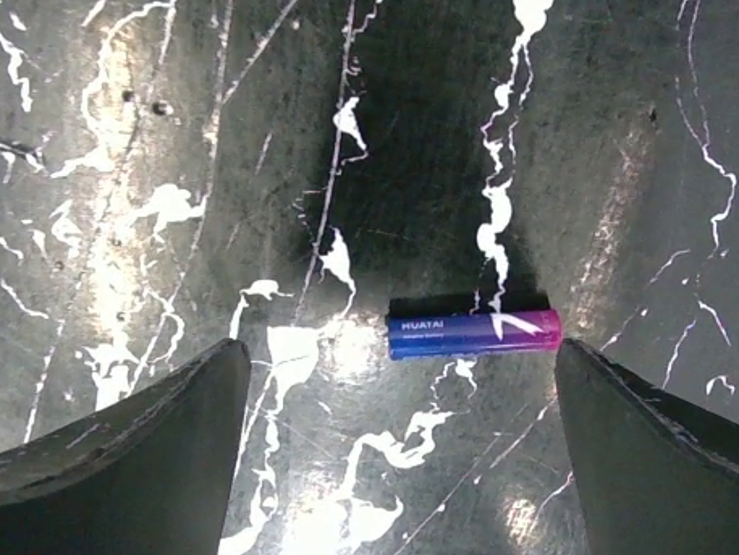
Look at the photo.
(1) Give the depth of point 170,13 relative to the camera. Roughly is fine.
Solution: 5 inches.
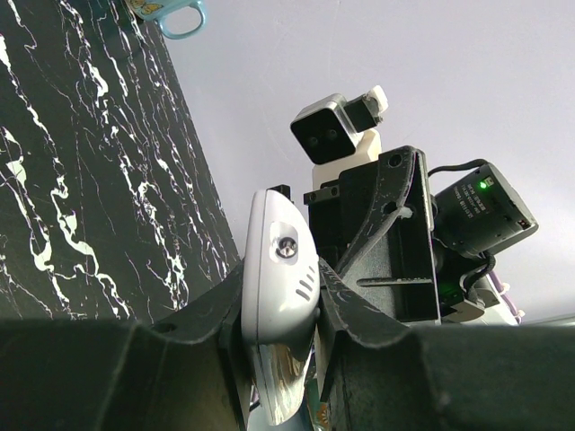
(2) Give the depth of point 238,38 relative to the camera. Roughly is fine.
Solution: 27 inches.
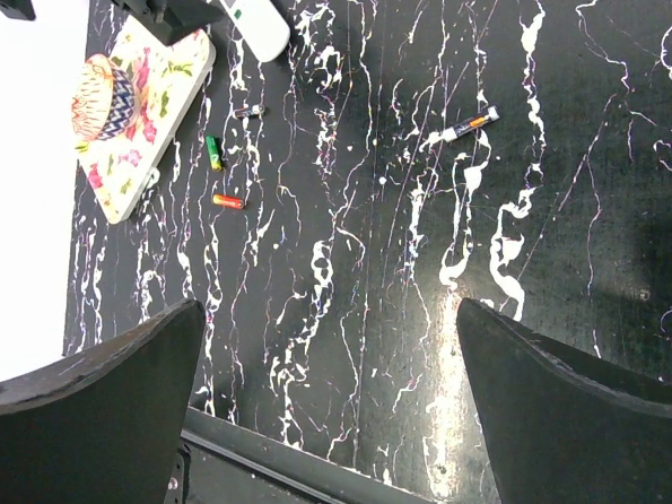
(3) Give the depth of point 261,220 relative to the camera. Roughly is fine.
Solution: 19 inches.
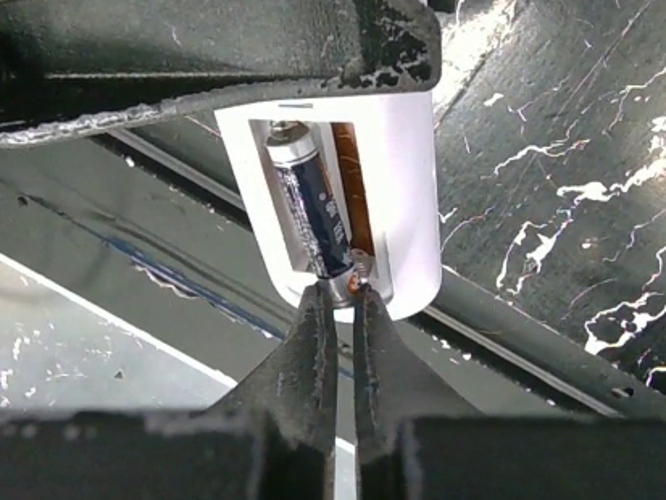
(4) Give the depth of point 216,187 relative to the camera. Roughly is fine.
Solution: 13 inches.
